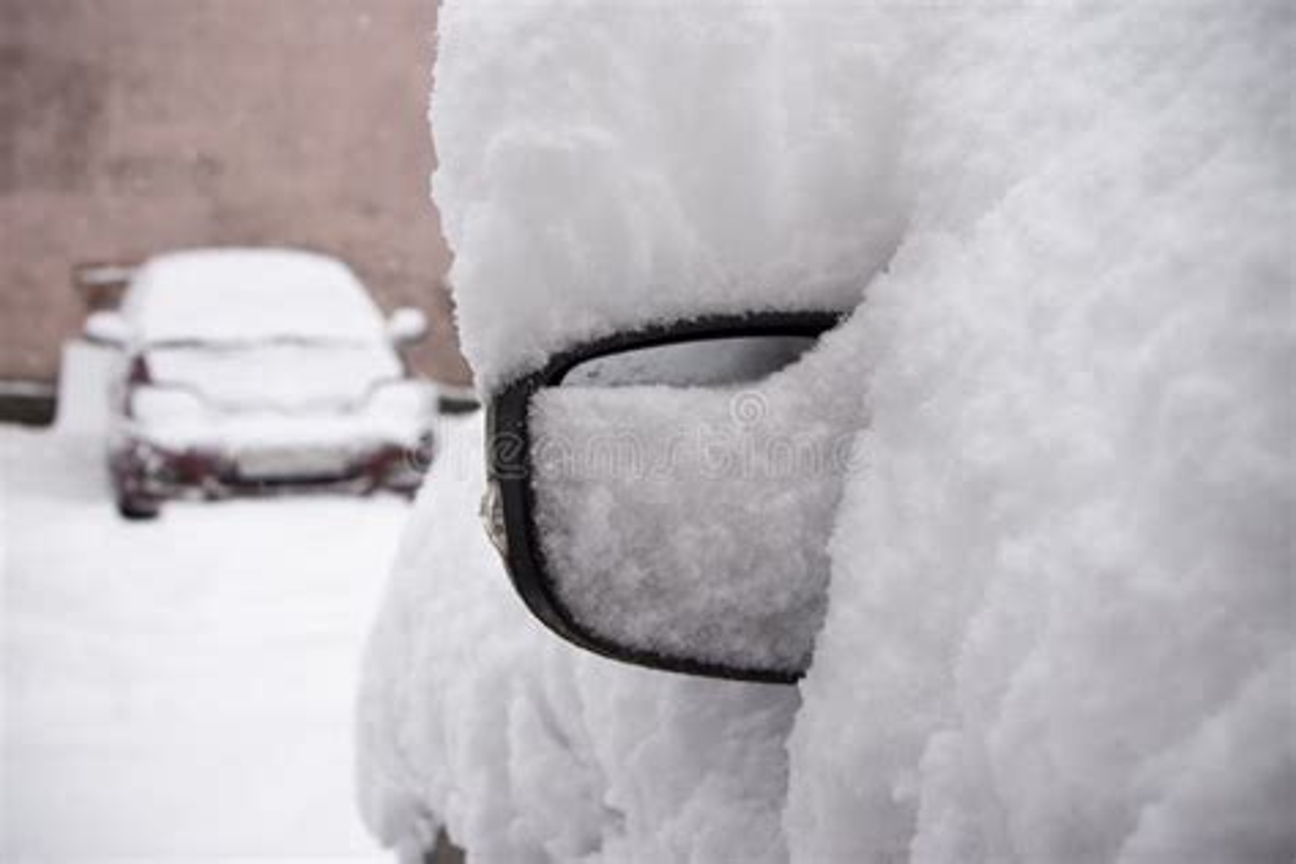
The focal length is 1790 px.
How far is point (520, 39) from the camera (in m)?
0.81
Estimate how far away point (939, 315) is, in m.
0.78
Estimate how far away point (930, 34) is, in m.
0.81
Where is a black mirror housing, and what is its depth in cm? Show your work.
Position in the image: (523, 485)
Endpoints: (556, 632), (654, 326)
Apparent size = sqrt((654 - 556)**2 + (632 - 326)**2) = 321 px
Physical size ~ 14.8 cm
Distance = focal length * physical size / apparent size = 1790 * 14.8 / 321 = 82.5 cm
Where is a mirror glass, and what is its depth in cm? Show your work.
Position in the image: (693, 498)
Endpoints: (671, 345), (720, 663)
Apparent size = sqrt((720 - 671)**2 + (663 - 345)**2) = 322 px
Physical size ~ 14.7 cm
Distance = focal length * physical size / apparent size = 1790 * 14.7 / 322 = 81.7 cm
